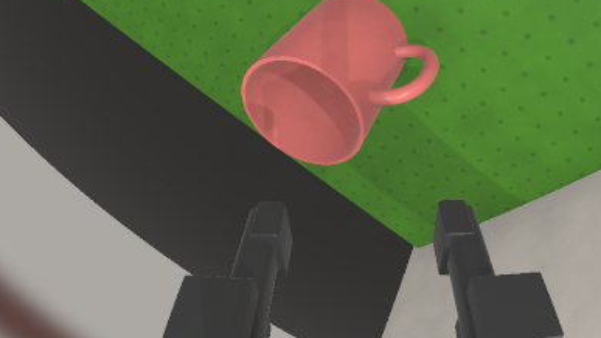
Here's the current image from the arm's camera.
Question: How far back from the lens is the mug at x=350, y=58?
Answer: 228 mm.

Question: How far back from the lens is the spot at x=165, y=197?
Answer: 2779 mm.

Question: How far back from the lens is the spot at x=263, y=239?
Answer: 128 mm.

Question: How far back from the lens is the spot at x=58, y=45?
Answer: 1939 mm.

Question: How far back from the lens is the spot at x=246, y=129?
Answer: 1672 mm.

